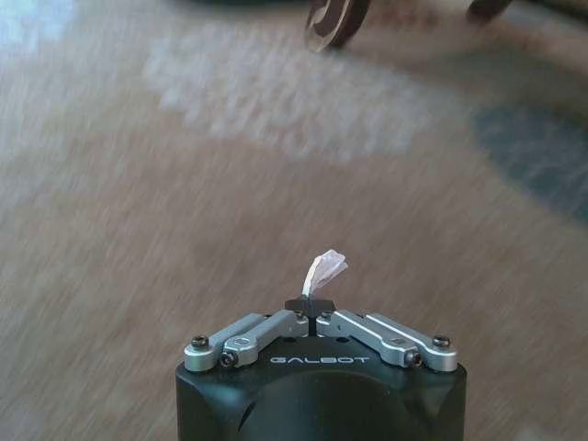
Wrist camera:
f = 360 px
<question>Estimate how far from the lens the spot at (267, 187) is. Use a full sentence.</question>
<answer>The spot at (267, 187) appears at a camera distance of 376 millimeters.</answer>
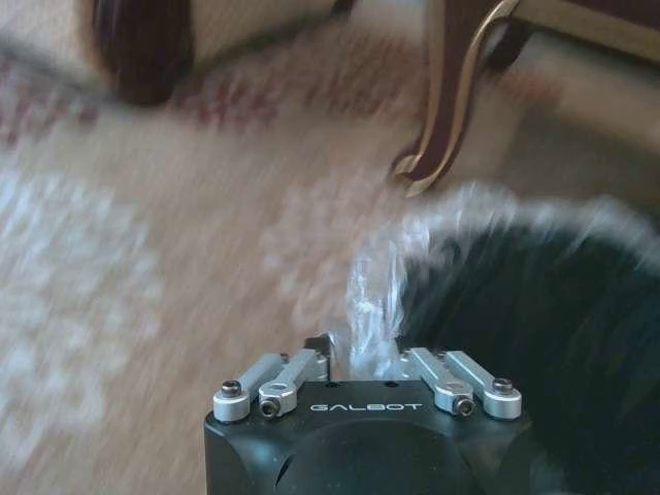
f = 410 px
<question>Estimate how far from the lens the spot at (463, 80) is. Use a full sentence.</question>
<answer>The spot at (463, 80) appears at a camera distance of 571 millimeters.</answer>
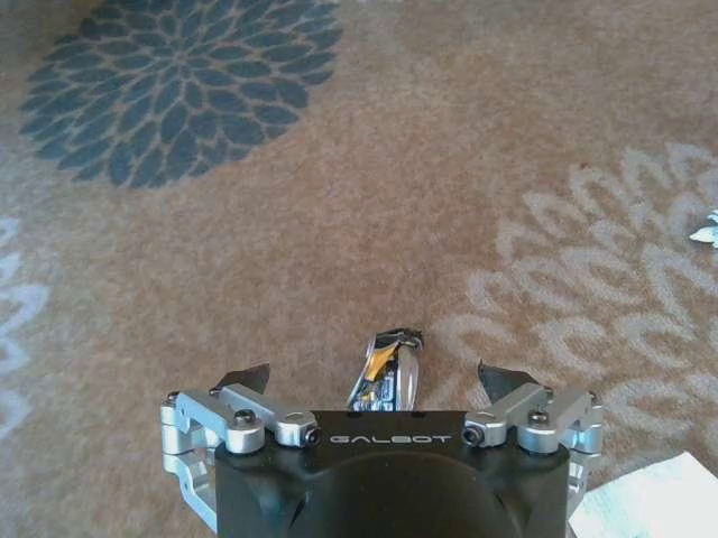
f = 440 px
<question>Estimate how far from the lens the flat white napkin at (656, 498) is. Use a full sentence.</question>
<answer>The flat white napkin at (656, 498) appears at a camera distance of 255 millimeters.</answer>
